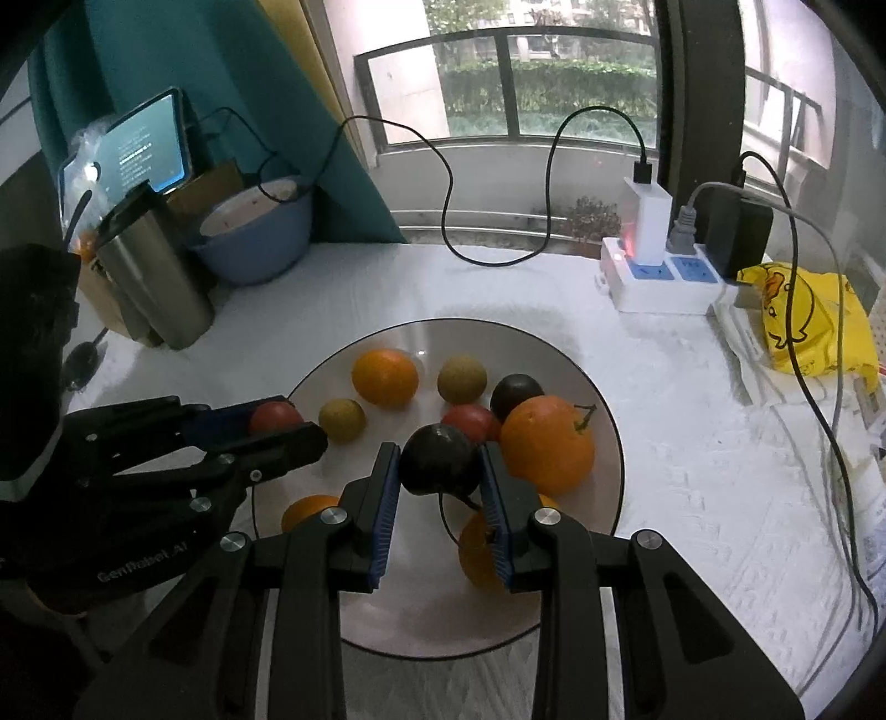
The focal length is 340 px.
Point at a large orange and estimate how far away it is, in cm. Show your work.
Pixel: (382, 376)
Edge pixels: (351, 378), (418, 378)
Span in pixels = 418 - 351 = 67 px
True span ≈ 3.7 cm
Distance = focal length · true span / span in pixels = 340 · 3.7 / 67 = 18.8 cm
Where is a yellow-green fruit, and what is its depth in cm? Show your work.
Pixel: (343, 418)
Edge pixels: (330, 401), (355, 438)
Span in pixels = √((355 - 330)² + (438 - 401)²) = 45 px
True span ≈ 2.4 cm
Distance = focal length · true span / span in pixels = 340 · 2.4 / 45 = 18.1 cm
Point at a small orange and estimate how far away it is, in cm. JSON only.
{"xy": [309, 503], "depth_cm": 13.3}
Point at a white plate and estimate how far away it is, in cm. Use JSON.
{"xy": [426, 611], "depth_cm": 11.6}
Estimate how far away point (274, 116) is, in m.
0.24
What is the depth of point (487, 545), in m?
0.10
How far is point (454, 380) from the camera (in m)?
0.18
